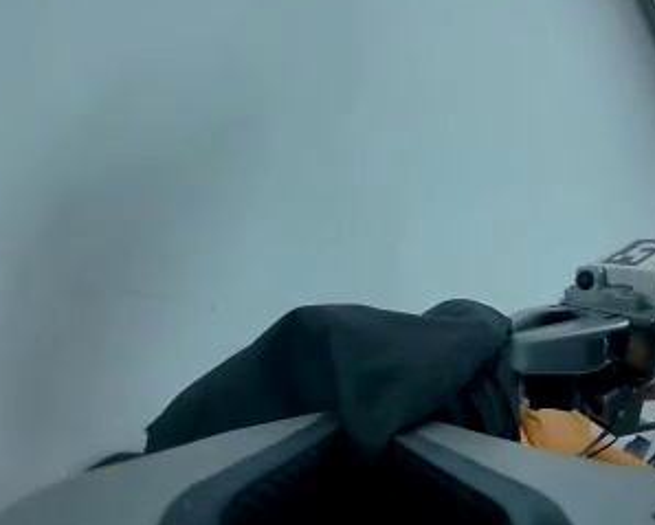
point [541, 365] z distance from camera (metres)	0.19
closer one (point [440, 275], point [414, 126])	point [414, 126]
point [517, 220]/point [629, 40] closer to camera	point [517, 220]
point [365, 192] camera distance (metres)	0.57
